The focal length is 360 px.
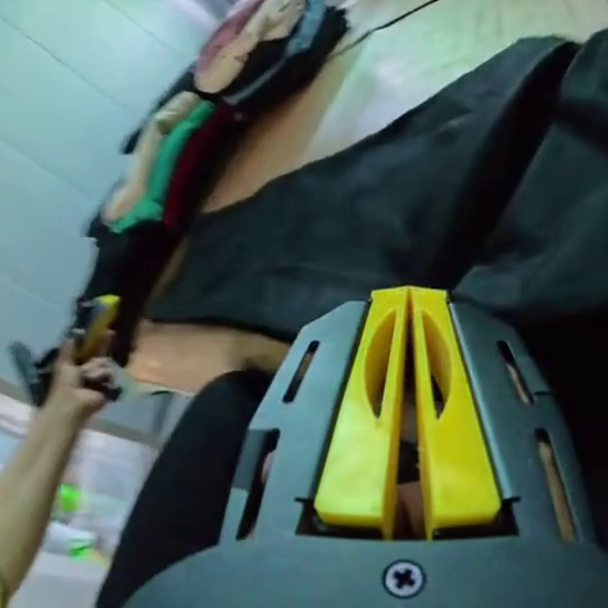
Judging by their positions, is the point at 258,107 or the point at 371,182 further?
the point at 258,107

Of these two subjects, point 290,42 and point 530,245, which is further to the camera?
point 290,42

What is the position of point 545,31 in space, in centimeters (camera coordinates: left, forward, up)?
(-27.6, 31.0, 35.9)

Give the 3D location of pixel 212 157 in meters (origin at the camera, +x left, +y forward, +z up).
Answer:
(0.301, 1.084, 0.445)

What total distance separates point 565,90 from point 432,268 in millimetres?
197

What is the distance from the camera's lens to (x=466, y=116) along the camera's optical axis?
0.317m

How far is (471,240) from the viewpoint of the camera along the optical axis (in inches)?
10.36

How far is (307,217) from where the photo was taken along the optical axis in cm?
50.5

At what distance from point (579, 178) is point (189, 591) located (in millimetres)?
287

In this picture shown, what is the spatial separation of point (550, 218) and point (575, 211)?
0.060 ft

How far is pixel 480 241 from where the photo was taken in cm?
25.6

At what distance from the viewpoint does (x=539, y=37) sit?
269 mm

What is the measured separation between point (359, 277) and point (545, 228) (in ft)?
0.609

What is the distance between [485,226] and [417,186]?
10.3 cm

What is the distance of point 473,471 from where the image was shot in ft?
0.195

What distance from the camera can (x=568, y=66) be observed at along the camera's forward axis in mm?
231

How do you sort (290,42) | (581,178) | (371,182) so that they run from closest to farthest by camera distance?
(581,178) → (371,182) → (290,42)

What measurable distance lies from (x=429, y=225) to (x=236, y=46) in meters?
0.893

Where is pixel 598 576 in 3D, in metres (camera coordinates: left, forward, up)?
(-0.040, 0.032, -0.042)

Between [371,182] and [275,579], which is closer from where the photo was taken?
[275,579]

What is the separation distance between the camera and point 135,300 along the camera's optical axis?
3.308 feet

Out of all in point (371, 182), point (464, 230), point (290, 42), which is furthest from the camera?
point (290, 42)

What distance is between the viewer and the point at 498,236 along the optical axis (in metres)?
0.233
